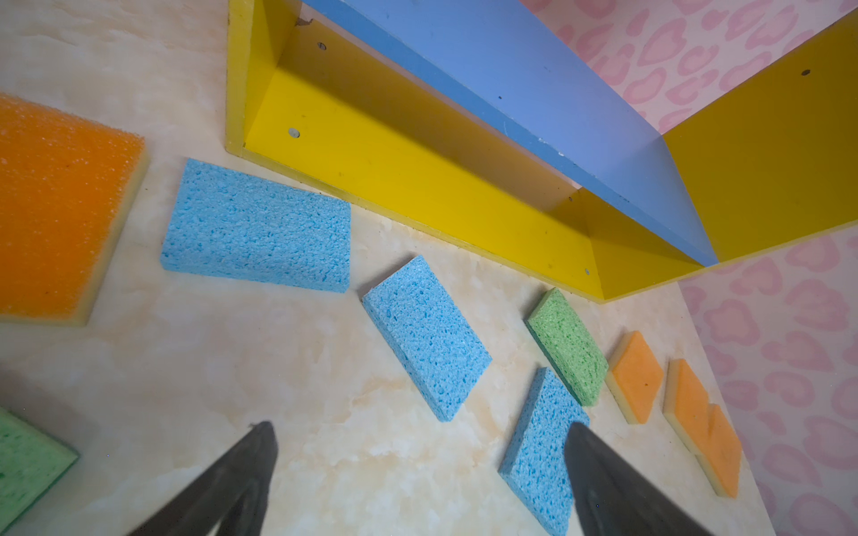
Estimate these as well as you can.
**Question:** If I'm looking into the lens and want the orange sponge located at 73,164 moved next to the green sponge located at 564,339, do I move it to my right or left?
**Answer:** left

**Question:** For someone standing across from the camera and looking straight back at it, is the light blue sponge located at 532,470 to the right or left of the orange sponge located at 73,164?
**Answer:** left

